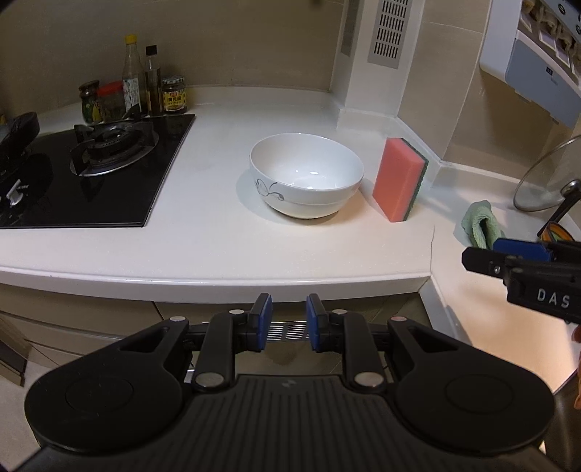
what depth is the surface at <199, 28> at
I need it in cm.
I'd say 51.9 centimetres.
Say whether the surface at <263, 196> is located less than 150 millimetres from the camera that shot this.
No.
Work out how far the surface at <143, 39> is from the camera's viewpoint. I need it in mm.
Around 504 millimetres.
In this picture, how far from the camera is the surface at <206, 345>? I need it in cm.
Roughly 7.6 centimetres.
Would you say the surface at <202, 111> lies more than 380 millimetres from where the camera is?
Yes.
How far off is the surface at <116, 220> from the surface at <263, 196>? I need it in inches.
Straight line: 8.4 inches.
